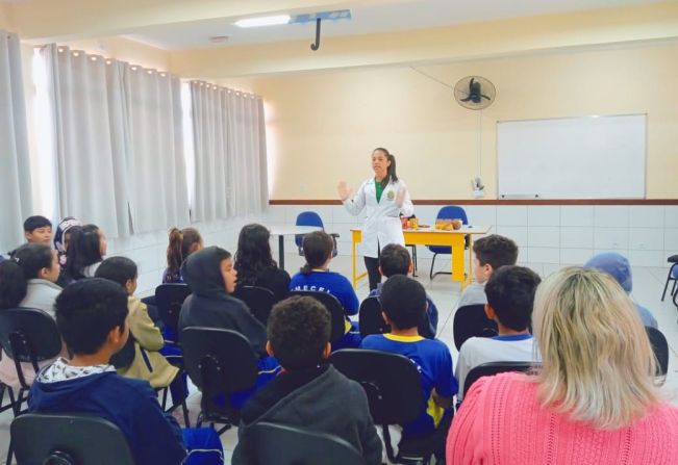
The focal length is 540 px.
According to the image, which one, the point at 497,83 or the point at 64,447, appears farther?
the point at 497,83

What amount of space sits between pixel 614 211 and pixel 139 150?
5950 mm

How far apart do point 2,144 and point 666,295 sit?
20.7ft

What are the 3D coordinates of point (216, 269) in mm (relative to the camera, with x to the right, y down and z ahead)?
(-558, 170, 2471)

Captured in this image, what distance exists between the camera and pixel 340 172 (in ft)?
27.8

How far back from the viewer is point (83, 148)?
5.18 metres

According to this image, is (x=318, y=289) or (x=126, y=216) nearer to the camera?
(x=318, y=289)

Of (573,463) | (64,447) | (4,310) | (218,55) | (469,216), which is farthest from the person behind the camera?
(469,216)

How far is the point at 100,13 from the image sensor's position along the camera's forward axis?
447 centimetres

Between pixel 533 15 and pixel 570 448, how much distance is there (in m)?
5.20

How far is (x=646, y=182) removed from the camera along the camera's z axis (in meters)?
7.00

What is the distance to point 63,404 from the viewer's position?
1360 mm

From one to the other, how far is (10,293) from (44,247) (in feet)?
0.98

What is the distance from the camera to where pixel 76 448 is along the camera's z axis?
1318 mm

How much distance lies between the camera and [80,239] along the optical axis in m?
3.03

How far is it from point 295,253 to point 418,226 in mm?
3010

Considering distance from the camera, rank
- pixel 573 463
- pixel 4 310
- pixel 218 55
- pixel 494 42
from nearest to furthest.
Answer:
pixel 573 463 < pixel 4 310 < pixel 494 42 < pixel 218 55

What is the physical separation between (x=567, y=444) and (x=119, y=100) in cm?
556

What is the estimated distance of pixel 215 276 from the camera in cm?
247

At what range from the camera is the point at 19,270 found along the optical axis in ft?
8.35

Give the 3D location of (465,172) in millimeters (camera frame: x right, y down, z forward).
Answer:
(1796, -861, 7754)

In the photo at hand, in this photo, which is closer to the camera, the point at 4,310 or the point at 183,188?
the point at 4,310

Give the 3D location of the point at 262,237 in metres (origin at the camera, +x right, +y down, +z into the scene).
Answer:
(-0.44, 0.03, 3.13)
